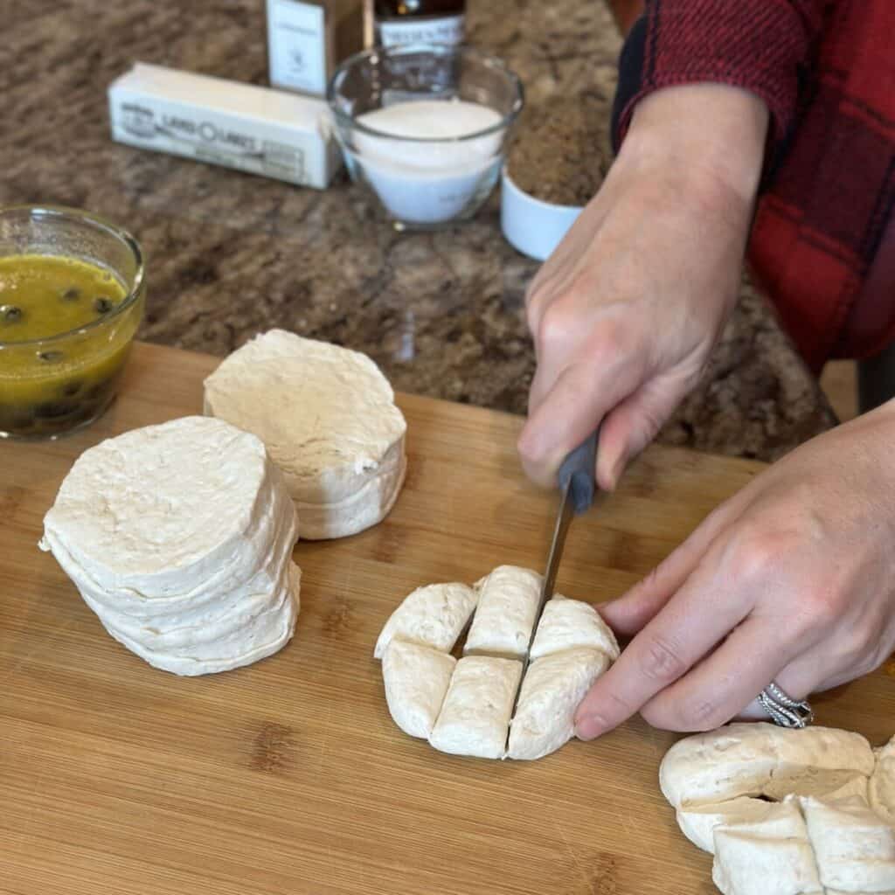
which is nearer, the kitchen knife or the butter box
the kitchen knife
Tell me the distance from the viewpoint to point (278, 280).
78.0 centimetres
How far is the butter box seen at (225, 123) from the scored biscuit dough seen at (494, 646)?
32.9 centimetres
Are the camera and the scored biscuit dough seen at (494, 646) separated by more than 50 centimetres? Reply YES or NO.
YES
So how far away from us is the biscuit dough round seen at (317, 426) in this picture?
64.1 centimetres
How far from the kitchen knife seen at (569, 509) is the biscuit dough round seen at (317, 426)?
9.7 centimetres
